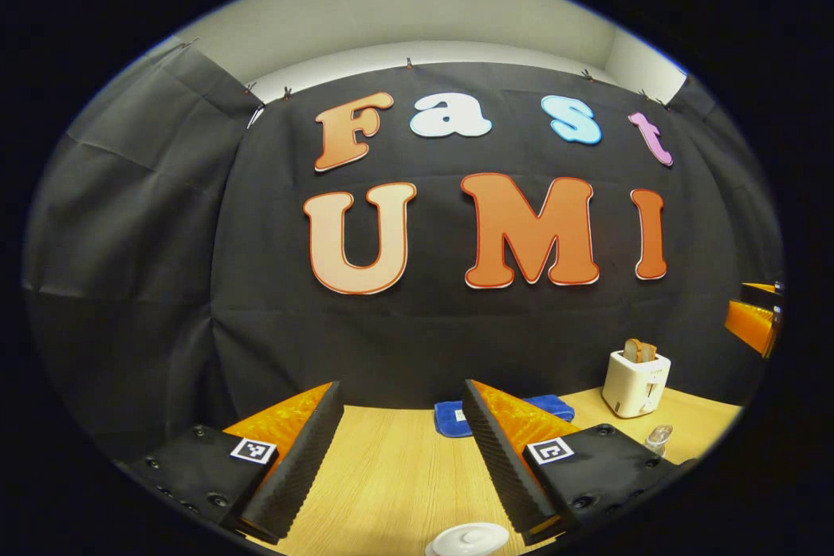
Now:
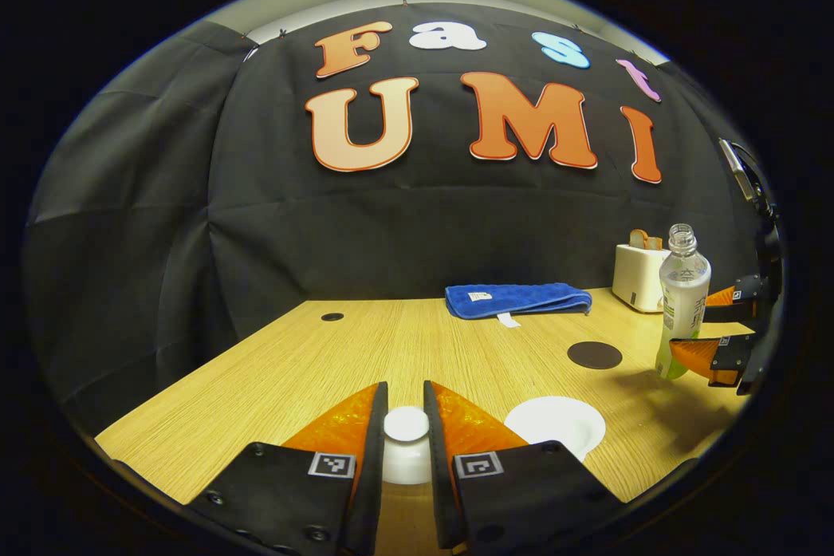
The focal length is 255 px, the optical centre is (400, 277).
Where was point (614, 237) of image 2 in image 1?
[610, 343]
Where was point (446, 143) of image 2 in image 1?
[442, 268]
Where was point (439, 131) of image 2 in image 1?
[436, 254]
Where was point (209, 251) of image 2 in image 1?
[212, 346]
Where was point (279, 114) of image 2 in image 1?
[279, 210]
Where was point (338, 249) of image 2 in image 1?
[334, 363]
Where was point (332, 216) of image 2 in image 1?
[328, 333]
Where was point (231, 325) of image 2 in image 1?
[232, 410]
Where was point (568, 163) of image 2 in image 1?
[568, 282]
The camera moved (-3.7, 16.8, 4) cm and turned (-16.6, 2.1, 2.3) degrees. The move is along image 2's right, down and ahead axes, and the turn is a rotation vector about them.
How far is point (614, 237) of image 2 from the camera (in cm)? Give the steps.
In image 1: (610, 343)
Lens distortion: too large to triangulate
Depth by eye ≈ 53.6 cm
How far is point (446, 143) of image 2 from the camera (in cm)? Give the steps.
In image 1: (442, 268)
Lens distortion: too large to triangulate
Depth by eye ≈ 55.6 cm
